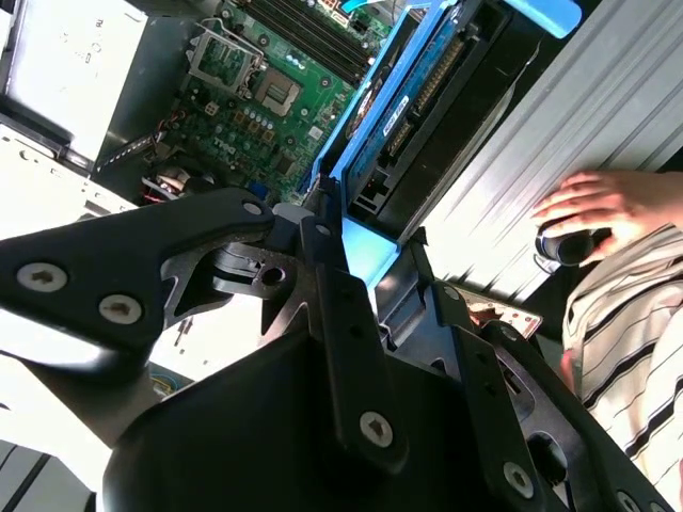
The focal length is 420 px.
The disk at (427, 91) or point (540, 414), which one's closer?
point (540, 414)
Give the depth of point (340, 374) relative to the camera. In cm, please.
about 7.1 cm
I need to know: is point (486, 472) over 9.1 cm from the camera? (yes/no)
no
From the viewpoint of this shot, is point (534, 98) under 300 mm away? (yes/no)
no
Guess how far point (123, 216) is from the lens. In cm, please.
about 8.4 cm
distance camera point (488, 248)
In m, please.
about 0.561 m
